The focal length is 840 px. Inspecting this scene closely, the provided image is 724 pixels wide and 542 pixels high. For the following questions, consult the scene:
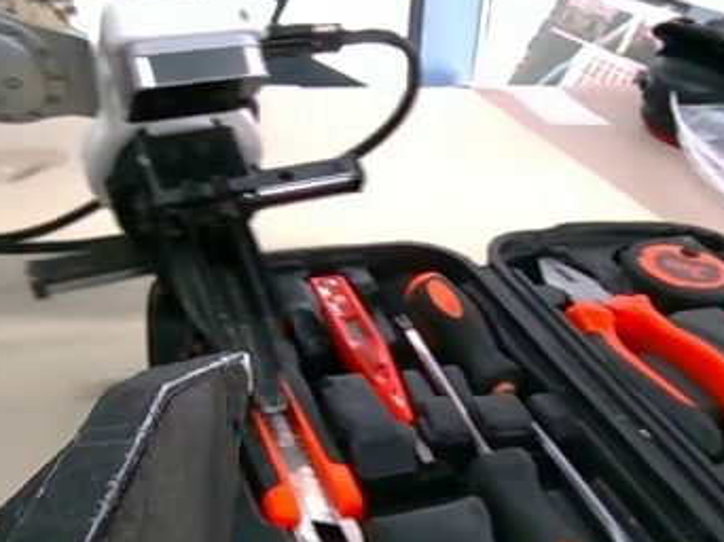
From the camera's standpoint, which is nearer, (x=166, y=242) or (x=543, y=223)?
(x=166, y=242)

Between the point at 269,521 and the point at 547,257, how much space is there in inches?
8.53

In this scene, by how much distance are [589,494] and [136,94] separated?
0.608 feet

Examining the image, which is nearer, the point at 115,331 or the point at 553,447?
the point at 553,447

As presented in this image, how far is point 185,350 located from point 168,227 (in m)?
0.04

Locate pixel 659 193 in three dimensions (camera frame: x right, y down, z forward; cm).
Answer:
(20.1, -5.3, 55.4)

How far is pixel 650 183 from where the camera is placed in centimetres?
57.1

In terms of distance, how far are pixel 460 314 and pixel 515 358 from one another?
0.03m

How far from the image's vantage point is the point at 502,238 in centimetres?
39.7

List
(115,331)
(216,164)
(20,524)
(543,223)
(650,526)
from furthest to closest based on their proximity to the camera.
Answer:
(543,223) > (115,331) > (216,164) > (650,526) > (20,524)

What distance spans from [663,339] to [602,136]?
1.231 ft

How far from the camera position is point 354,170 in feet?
1.05

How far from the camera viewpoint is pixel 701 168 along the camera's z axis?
21.04 inches

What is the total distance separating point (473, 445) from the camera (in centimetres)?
26.6

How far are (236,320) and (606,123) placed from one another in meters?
0.50

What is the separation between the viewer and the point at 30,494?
67 mm

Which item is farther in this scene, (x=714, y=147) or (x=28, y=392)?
(x=714, y=147)

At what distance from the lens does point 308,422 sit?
0.880ft

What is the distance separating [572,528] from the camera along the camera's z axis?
24.1cm

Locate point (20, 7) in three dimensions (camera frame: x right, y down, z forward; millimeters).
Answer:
(-124, -96, 333)

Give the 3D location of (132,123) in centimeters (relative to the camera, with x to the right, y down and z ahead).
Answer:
(-7.2, -4.7, 28.4)

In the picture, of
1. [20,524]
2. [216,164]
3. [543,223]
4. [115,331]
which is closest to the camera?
[20,524]

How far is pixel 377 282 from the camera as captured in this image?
0.37 m
